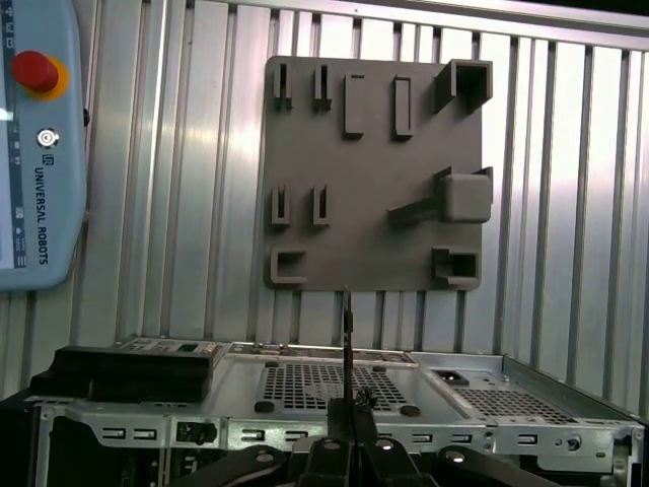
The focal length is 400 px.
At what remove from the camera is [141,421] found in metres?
0.198

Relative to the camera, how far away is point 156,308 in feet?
1.189

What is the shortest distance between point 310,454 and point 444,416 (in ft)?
0.461

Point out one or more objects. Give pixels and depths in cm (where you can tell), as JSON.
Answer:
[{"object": "ram", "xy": [346, 336]}, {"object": "teach pendant", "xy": [35, 142], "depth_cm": 32.2}]

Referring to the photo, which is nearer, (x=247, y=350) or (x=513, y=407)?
(x=513, y=407)

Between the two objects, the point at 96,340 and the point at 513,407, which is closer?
the point at 513,407

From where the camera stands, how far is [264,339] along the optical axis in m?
0.370

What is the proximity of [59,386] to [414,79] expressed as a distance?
0.364m

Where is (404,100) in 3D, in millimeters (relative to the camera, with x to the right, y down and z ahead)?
(73, -135, 368)

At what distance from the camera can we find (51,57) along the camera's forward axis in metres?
0.322

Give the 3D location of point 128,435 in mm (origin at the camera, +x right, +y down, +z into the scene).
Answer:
(-98, 93, 197)

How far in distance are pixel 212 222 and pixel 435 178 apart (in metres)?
0.211

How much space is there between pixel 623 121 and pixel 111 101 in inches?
19.60

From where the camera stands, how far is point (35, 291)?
35.3cm

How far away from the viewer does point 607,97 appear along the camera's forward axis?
1.315 feet

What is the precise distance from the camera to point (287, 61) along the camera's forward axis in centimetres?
35.7

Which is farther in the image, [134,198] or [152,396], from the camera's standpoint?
[134,198]

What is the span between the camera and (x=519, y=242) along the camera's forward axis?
39.1cm
